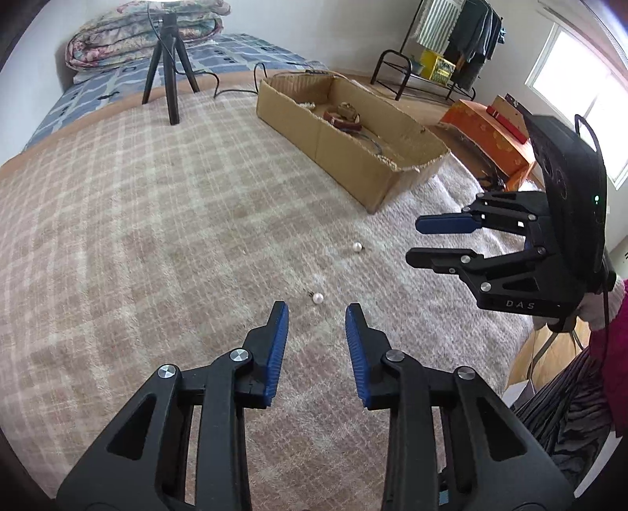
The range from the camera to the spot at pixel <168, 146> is 259 mm.
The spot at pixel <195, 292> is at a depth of 172 mm.
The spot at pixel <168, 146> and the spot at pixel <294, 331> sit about 280 mm from each other.
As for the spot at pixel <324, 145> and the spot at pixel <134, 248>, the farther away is the spot at pixel <324, 145>.
